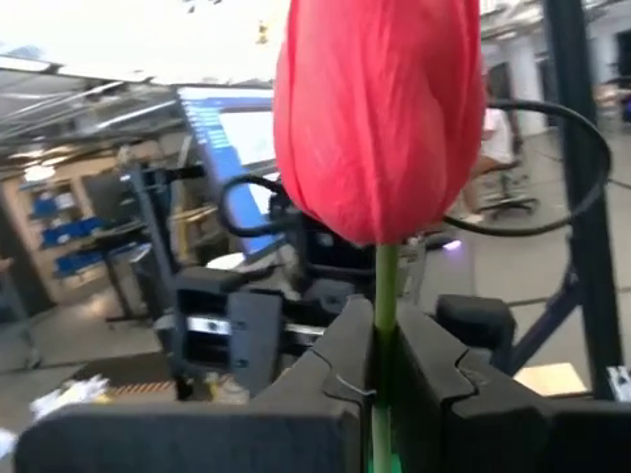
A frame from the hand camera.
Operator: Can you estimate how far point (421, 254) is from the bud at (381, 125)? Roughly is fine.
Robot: About 1266 mm apart.
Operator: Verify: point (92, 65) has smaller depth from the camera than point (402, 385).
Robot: No
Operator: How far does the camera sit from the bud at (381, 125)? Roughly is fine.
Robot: Somewhere near 74 mm.
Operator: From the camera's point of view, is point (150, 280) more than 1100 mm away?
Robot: Yes
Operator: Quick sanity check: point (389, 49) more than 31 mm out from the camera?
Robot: Yes
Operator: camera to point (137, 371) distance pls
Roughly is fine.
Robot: 3304 mm or so.
